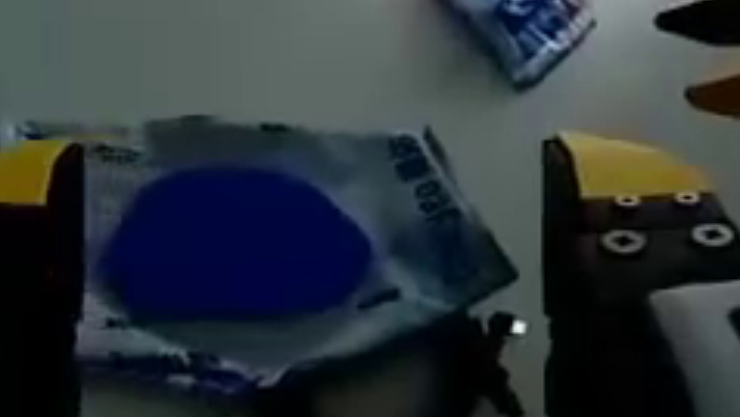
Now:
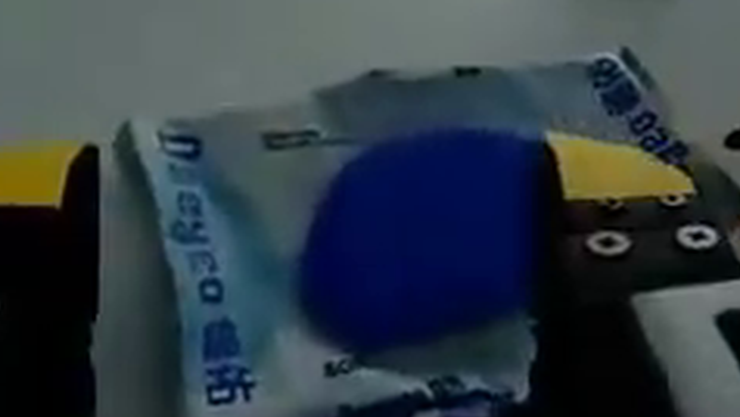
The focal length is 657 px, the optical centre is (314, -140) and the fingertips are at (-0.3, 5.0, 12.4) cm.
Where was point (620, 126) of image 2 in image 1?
[407, 189]
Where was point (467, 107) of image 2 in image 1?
[268, 154]
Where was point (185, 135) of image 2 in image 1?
[38, 134]
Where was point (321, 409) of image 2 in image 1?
[99, 353]
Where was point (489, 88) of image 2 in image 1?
[292, 143]
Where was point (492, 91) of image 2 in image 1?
[295, 146]
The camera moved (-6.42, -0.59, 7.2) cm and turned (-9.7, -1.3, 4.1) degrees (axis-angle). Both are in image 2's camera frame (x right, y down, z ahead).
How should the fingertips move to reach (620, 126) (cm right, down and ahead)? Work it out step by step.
Same point in image 1: (407, 189)
Lens distortion: too large to triangulate
Estimated depth ≈ 23.4 cm
Right of the camera ≈ 12.6 cm
Down from the camera ≈ 10.9 cm
Offset = (right, down, depth) − fingertips = (12.6, 10.9, 23.4) − (-0.3, 5.0, 12.4) = (12.9, 5.9, 11.0) cm
Between the fingers? no
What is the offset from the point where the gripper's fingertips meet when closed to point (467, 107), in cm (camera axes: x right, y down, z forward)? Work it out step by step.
Same point in image 1: (268, 154)
Lens distortion: too large to triangulate
Estimated depth ≈ 23.7 cm
Right of the camera ≈ 5.9 cm
Down from the camera ≈ 9.5 cm
Offset = (right, down, depth) − fingertips = (5.9, 9.5, 23.7) − (-0.3, 5.0, 12.4) = (6.2, 4.5, 11.3) cm
Between the fingers? no
